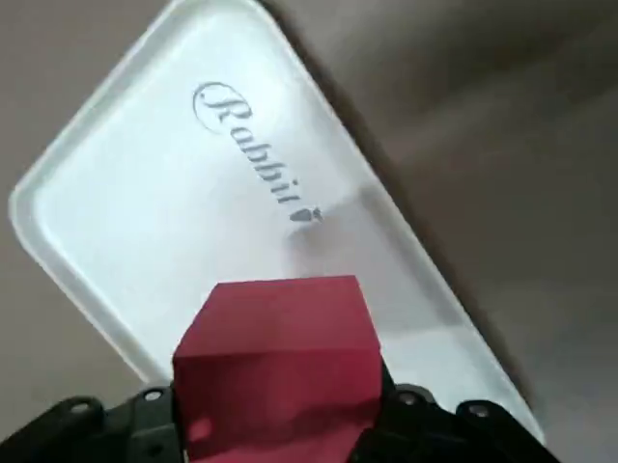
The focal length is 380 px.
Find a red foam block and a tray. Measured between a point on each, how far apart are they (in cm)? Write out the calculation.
Red foam block: pixel (277, 371), depth ≈ 11.1 cm
Tray: pixel (207, 169), depth ≈ 19.7 cm
Gap in the image plane ≈ 8.8 cm
Depth gap = 19.7 − 11.1 = 8.6 cm
Distance = √(gap in the image plane² + depth gap²) = √(8.8² + 8.6²) = 12.3 cm
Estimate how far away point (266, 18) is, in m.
0.160
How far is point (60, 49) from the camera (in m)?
0.192
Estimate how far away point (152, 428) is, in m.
0.084
